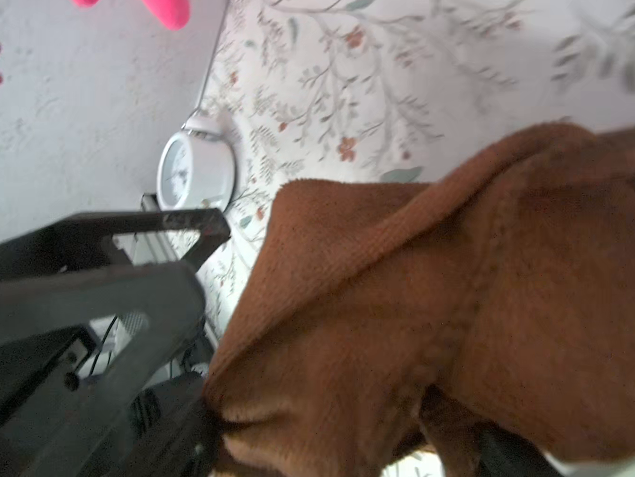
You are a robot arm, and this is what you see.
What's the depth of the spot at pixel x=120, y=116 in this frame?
about 0.452 meters
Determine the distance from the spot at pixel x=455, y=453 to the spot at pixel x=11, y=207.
about 0.592 meters
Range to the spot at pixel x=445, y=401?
about 0.077 meters
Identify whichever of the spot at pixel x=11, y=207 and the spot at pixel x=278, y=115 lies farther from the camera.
the spot at pixel x=11, y=207
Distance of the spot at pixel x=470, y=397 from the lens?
about 0.072 meters
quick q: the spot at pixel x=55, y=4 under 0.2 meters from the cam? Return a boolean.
false
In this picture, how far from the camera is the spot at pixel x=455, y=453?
about 0.079 meters
